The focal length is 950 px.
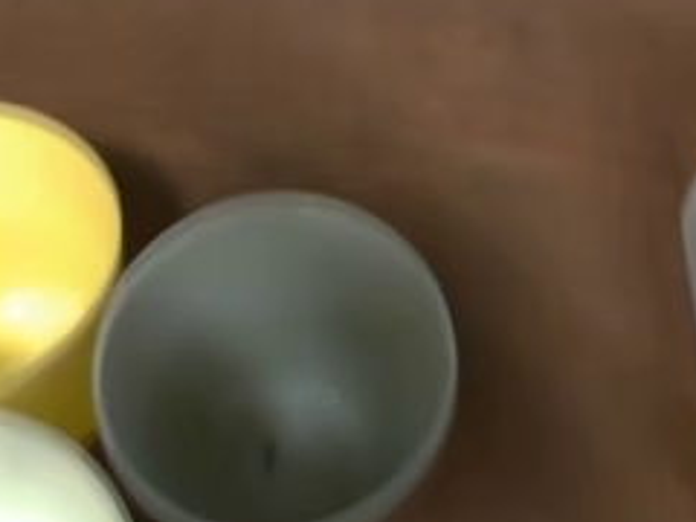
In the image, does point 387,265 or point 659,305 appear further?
point 659,305

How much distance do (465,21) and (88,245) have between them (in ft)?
0.605

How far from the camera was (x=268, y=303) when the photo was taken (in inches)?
9.97

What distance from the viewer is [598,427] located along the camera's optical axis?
0.288 metres

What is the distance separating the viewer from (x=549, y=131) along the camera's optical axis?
0.340 m

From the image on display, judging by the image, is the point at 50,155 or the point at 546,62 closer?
the point at 50,155

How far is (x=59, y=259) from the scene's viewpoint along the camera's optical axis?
0.891 ft

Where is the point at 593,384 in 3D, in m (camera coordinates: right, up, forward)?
(0.077, -0.038, 0.295)

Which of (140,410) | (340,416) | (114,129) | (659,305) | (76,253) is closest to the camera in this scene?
(140,410)

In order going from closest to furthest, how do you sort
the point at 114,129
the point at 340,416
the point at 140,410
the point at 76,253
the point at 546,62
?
the point at 140,410 → the point at 76,253 → the point at 340,416 → the point at 114,129 → the point at 546,62

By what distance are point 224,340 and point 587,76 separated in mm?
181

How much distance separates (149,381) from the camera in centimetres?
23.3

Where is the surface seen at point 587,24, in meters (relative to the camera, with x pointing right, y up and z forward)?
(0.096, 0.095, 0.367)

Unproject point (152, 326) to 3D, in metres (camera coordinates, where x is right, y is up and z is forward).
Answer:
(-0.046, -0.015, 0.228)

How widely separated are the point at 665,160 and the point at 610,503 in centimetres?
12.8

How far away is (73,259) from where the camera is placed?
26.5 cm

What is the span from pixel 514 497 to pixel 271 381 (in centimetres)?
7.8

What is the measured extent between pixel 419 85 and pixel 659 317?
0.120m

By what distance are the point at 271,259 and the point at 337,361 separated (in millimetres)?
49

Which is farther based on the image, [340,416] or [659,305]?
[659,305]

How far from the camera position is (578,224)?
1.056 feet

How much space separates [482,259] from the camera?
0.315 m

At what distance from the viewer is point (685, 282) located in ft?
1.027
